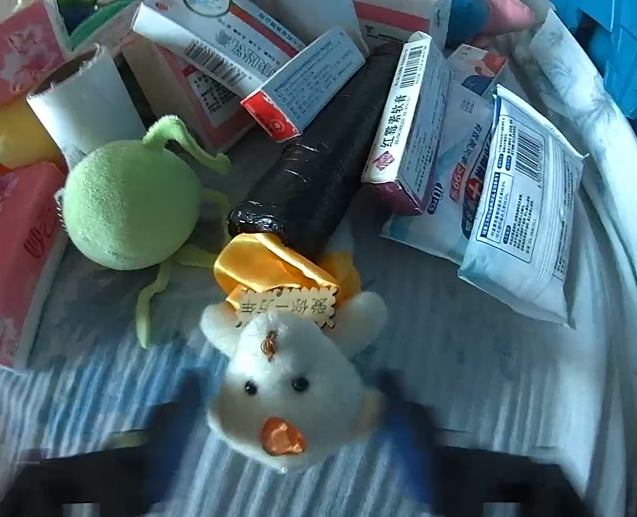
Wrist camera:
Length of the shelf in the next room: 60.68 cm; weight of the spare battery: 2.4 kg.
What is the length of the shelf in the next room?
The shelf in the next room is 60.68 cm long.
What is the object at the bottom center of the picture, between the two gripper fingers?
A white plush animal toy
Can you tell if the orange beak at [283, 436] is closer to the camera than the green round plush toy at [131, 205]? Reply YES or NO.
YES
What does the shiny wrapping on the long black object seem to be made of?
Black plastic or tape
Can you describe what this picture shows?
A robot gripper is above a pile of small boxes, packets, plush toys and other items lying on a pale, wrinkled surface.
